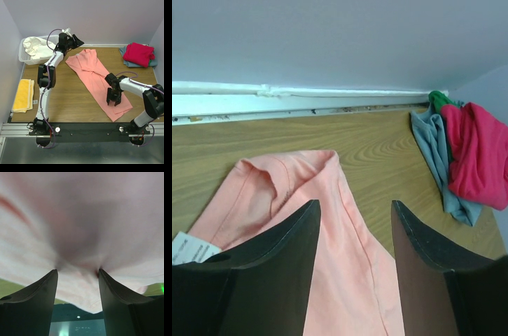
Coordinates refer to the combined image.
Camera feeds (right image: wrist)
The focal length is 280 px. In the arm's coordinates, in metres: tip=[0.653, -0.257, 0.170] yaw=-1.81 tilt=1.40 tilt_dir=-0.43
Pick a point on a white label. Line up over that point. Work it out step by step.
White label: at (188, 248)
Going straight down, the gripper lands at: (247, 239)
Error right in the picture ≈ -0.043 m
Error up in the picture ≈ -0.014 m
Picture right, in the arm's axes = (cos(yaw), sin(yaw)) = (cos(-1.81), sin(-1.81)) = (-0.237, -0.972)
Picture up, in the arm's axes = (-sin(yaw), cos(yaw)) = (0.972, -0.237)
Move = error right * picture right + error up * picture up = -0.043 * (-0.237, -0.972) + (-0.014) * (0.972, -0.237) = (-0.003, 0.045) m
Target = tip + move = (0.653, -0.257) + (-0.003, 0.045) = (0.650, -0.212) m
Length of the move = sqrt((-0.003)^2 + 0.045^2) = 0.045 m
Already lined up (within 0.02 m)? 0.045 >= 0.02, so no
